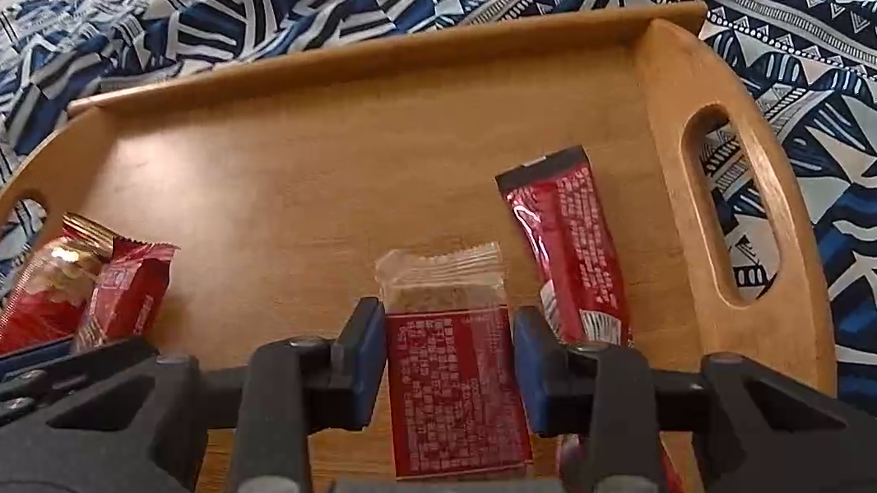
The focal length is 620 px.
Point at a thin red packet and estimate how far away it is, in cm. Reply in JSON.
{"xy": [569, 245], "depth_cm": 20.1}
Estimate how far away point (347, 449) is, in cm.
17.7
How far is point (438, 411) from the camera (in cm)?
12.7
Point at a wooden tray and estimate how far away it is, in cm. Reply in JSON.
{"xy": [376, 105], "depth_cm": 29.4}
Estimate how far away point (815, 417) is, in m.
0.067
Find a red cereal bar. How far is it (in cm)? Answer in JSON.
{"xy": [454, 369], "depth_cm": 13.3}
